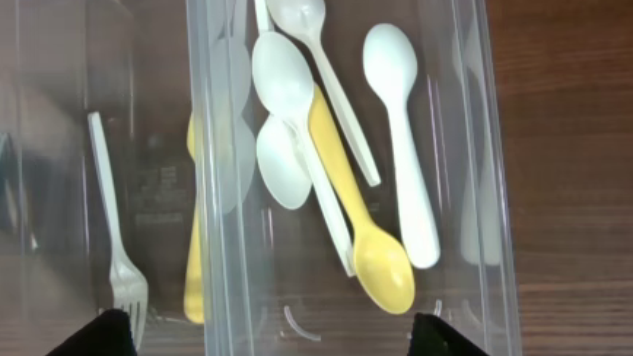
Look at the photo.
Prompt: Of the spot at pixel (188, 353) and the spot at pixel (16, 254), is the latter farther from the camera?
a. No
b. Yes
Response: a

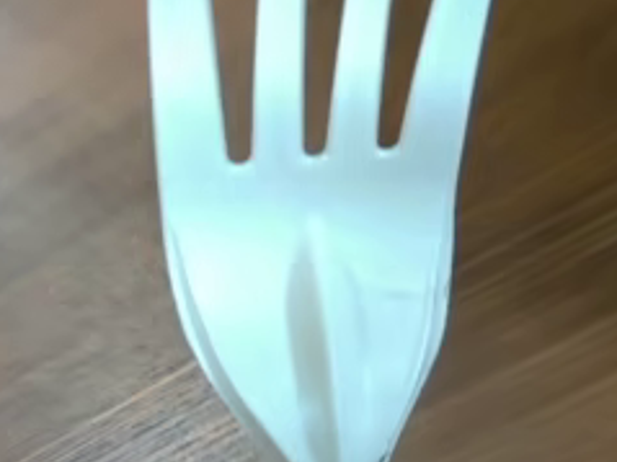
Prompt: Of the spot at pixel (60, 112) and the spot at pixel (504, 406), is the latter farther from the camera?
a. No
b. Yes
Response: b

